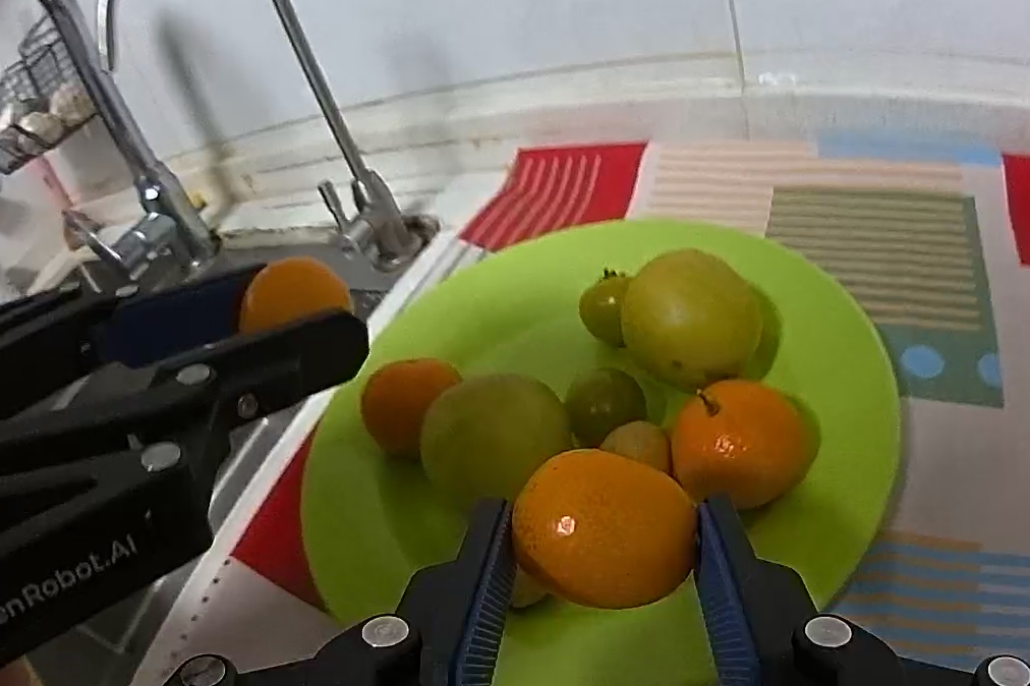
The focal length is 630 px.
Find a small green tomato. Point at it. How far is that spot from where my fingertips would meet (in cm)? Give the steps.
Where the fingertips would meet: pixel (608, 517), depth: about 12.9 cm
Small green tomato: pixel (603, 306), depth: about 24.6 cm
Ahead = object depth - fingertip depth = 24.6 - 12.9 = 11.7 cm
Right of the fingertips: about -0.1 cm
Down from the fingertips: about -5.1 cm
Total distance = sqrt(ahead^2 + right^2 + down^2) = sqrt(11.7^2 + (-0.1)^2 + (-5.1)^2) = 12.8 cm
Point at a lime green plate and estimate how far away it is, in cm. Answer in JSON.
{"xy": [828, 295], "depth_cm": 22.9}
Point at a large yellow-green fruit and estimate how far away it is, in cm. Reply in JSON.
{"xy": [690, 318], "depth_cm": 20.6}
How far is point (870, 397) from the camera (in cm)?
19.2
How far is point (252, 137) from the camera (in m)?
0.506
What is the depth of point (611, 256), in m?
0.286
